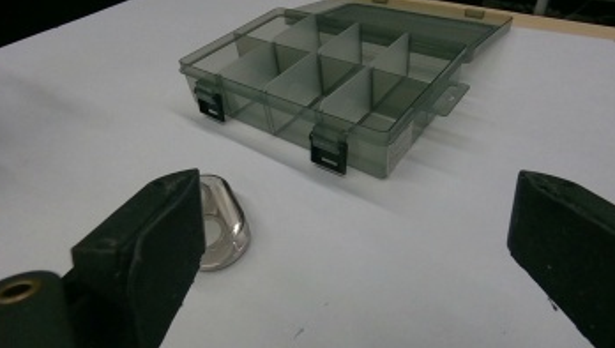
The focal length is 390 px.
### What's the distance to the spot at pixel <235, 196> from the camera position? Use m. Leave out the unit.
0.255

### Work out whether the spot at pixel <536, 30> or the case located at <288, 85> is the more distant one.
spot at pixel <536, 30>

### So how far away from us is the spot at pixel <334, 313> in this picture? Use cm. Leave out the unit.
18.9

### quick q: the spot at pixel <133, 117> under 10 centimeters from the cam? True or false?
false

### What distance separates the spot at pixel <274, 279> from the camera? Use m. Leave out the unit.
0.207

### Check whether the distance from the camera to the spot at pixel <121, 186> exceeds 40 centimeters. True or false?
false

